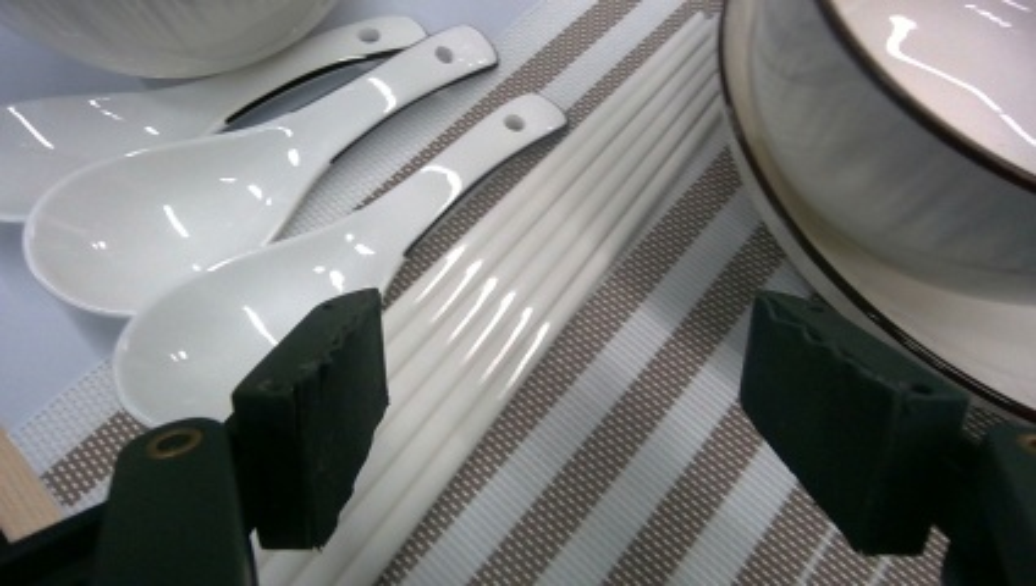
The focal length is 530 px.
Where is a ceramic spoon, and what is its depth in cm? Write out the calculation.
Pixel: (169, 208)
Opposite edges: (38, 277), (486, 42)
Apparent span = sqrt((486 - 38)^2 + (277 - 42)^2) = 506 px
True span ≈ 13.3 cm
Distance = focal length * true span / apparent span = 530 * 13.3 / 506 = 13.9 cm
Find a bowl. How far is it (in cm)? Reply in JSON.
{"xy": [138, 37], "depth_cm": 12.1}
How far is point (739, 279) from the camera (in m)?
0.149
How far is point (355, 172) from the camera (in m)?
0.158
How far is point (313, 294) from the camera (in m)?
0.133
